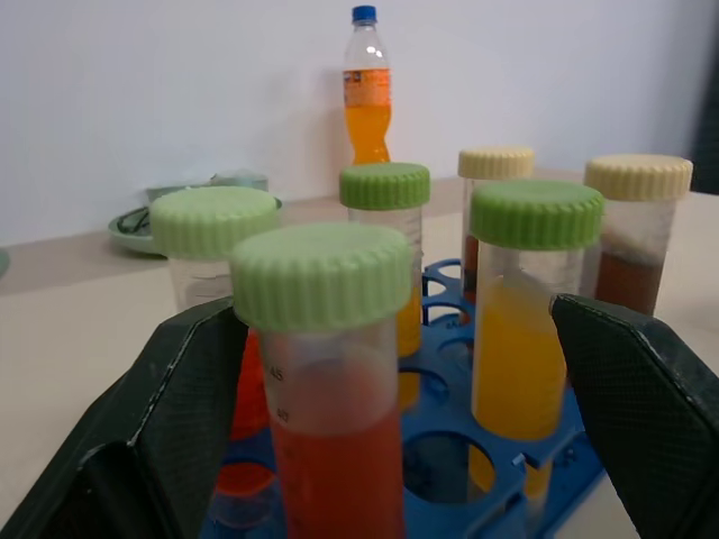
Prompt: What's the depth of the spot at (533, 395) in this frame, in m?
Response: Approx. 0.134 metres.

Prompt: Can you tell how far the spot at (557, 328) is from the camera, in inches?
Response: Approx. 4.0 inches.

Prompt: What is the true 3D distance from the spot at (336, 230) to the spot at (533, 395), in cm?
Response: Approx. 8.8 centimetres.

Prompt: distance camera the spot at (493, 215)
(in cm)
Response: Approx. 11.8 centimetres.

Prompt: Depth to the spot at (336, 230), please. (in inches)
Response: Approx. 3.4 inches.

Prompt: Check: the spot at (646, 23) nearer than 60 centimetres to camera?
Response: Nope.

